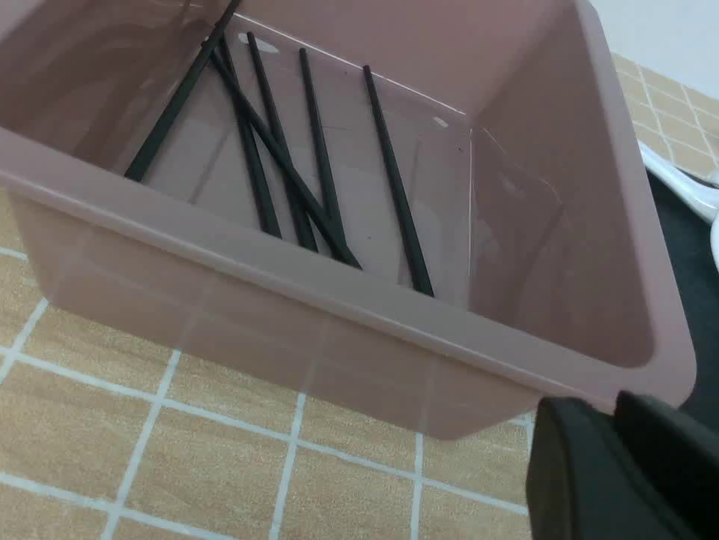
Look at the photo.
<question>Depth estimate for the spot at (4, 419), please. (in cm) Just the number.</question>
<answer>20.2</answer>
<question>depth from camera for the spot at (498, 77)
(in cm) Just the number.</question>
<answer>40.9</answer>
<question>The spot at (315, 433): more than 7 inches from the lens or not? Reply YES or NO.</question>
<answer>YES</answer>
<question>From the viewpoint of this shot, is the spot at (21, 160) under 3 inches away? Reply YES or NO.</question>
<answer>NO</answer>
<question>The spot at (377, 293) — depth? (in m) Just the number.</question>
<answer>0.166</answer>
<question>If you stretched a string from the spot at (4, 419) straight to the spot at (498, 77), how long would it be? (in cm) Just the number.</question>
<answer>32.3</answer>
